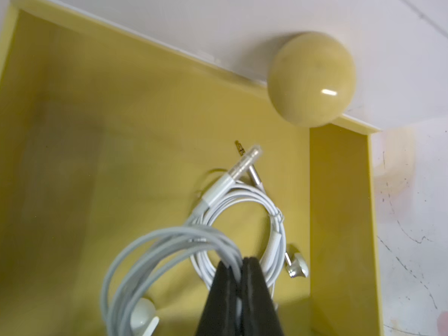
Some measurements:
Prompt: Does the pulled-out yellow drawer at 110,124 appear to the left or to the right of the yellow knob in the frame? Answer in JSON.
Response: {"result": "left"}

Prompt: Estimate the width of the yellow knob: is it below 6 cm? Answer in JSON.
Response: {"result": true}

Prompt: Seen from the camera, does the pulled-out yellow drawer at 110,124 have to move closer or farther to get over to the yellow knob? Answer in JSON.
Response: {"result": "closer"}

